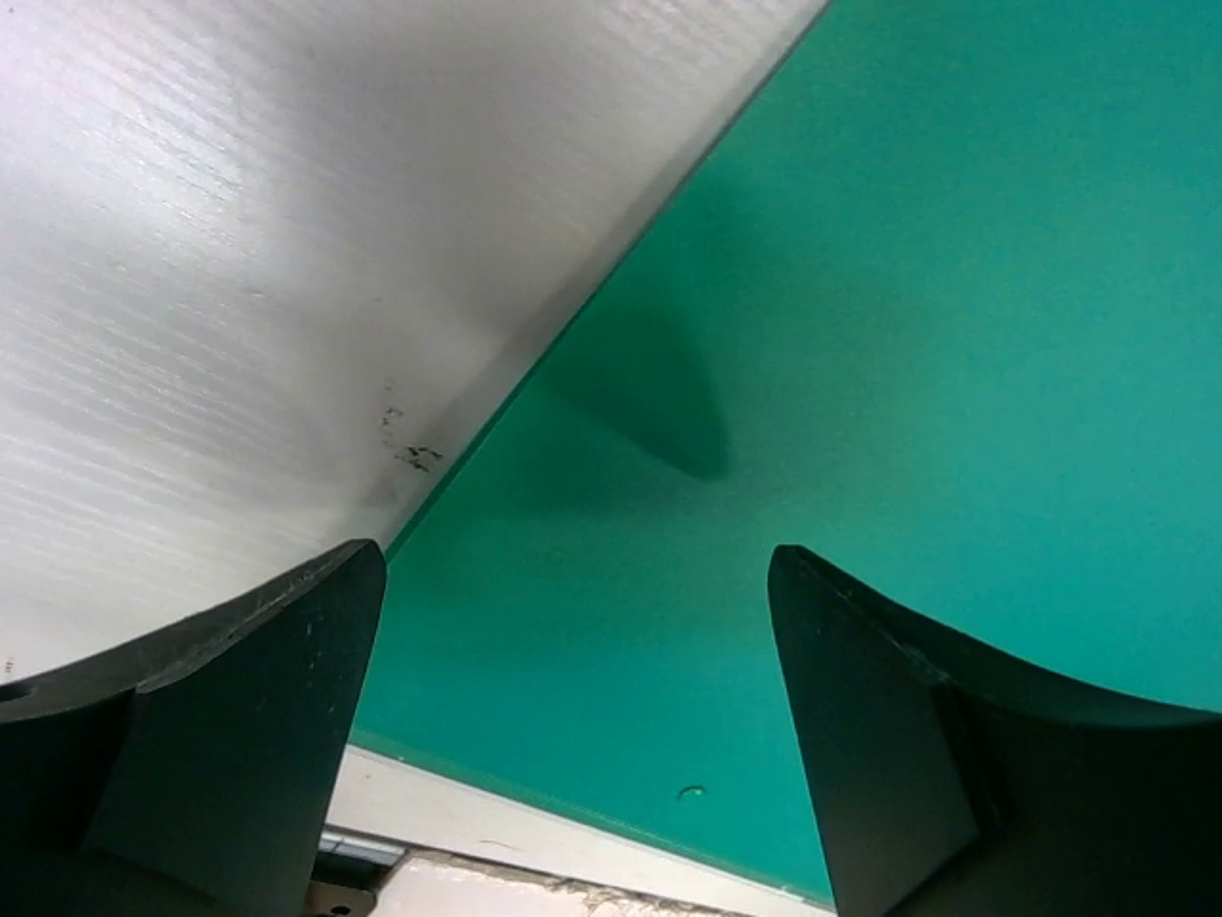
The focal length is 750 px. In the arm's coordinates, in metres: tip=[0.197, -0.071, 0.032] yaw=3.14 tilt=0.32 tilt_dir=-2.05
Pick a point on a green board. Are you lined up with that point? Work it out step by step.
Green board: pixel (909, 342)
Where the gripper would land: (567, 508)
Offset right in the picture ≈ 0.070 m
Offset up in the picture ≈ 0.035 m
Picture right, in the arm's axes = (cos(yaw), sin(yaw)) = (cos(3.14), sin(3.14)) = (-1.000, 0.002)
Picture up, in the arm's axes = (-sin(yaw), cos(yaw)) = (-0.002, -1.000)
Move = offset right × picture right + offset up × picture up = 0.070 × (-1.000, 0.002) + 0.035 × (-0.002, -1.000) = (-0.070, -0.035) m
Target = tip + move = (0.197, -0.071) + (-0.070, -0.035) = (0.127, -0.106) m
Distance to move = √((-0.070)² + (-0.035)²) = 0.078 m
Lined up (within 0.02 m)? 0.078 ≥ 0.02, so no
